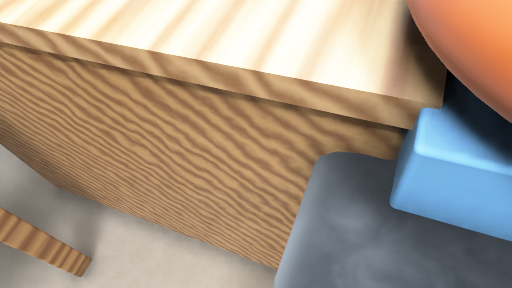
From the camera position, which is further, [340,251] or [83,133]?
[83,133]

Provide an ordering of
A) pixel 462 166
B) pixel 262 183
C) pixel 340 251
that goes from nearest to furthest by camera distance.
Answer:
pixel 462 166, pixel 340 251, pixel 262 183

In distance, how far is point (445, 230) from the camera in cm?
26.2

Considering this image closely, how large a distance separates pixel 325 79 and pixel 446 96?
0.261 ft

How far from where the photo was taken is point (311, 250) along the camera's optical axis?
0.889 feet

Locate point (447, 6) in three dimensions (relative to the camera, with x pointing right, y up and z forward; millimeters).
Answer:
(84, 60, 151)

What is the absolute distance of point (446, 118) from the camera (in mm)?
217

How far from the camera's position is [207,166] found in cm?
46.5

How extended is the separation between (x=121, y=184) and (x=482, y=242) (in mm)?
638

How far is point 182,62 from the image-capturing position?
11.15 inches

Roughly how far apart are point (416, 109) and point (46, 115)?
538 mm

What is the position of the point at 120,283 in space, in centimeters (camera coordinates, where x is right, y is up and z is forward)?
(-33.2, -34.2, 84.1)

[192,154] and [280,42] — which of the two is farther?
[192,154]

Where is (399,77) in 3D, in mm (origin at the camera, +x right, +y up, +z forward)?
(99, 46, 236)

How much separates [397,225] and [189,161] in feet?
0.96

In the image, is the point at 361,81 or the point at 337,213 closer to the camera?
the point at 361,81

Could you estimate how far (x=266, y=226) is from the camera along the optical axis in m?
0.58

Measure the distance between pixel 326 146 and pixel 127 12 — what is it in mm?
225

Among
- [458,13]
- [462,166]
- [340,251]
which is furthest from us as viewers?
[340,251]

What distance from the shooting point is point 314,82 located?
0.24 metres

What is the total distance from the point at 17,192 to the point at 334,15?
111.4cm

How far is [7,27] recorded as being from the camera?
0.34 m

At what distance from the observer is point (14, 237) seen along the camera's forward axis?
2.155 ft
